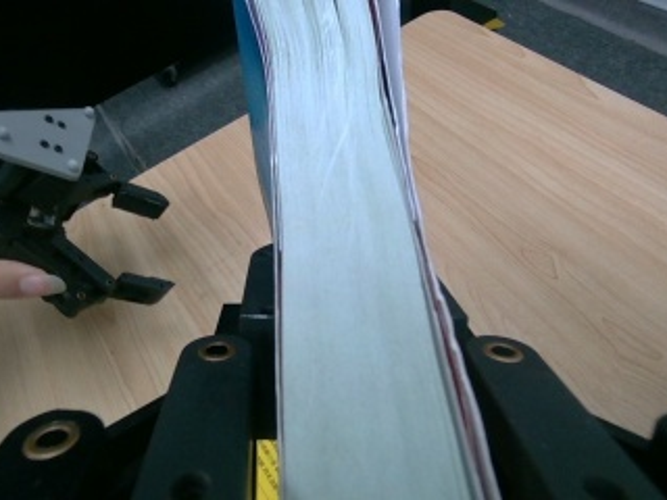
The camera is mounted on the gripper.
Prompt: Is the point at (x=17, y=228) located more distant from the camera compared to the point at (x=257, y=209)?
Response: No

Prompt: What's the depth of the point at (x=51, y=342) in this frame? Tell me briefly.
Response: Roughly 13.5 in.

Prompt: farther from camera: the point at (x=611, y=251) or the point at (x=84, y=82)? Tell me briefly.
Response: The point at (x=84, y=82) lies farther out.

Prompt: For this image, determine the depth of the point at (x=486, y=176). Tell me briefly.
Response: I'd say 15.3 in.

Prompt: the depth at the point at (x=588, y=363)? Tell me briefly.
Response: It's about 11.8 in away.

